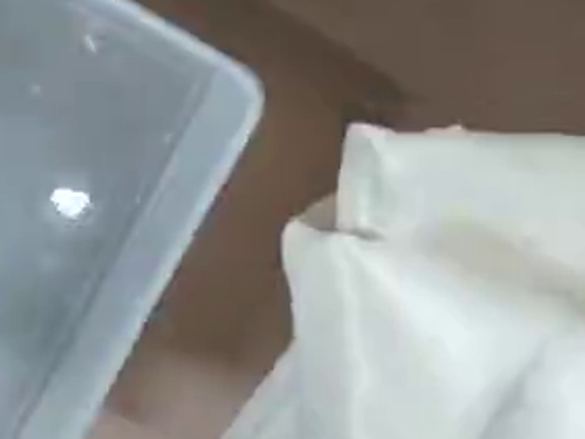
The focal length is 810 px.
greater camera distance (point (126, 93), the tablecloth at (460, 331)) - point (126, 93)
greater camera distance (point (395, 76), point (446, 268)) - point (395, 76)
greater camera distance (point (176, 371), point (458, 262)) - point (176, 371)
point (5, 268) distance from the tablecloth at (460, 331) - 0.32 m
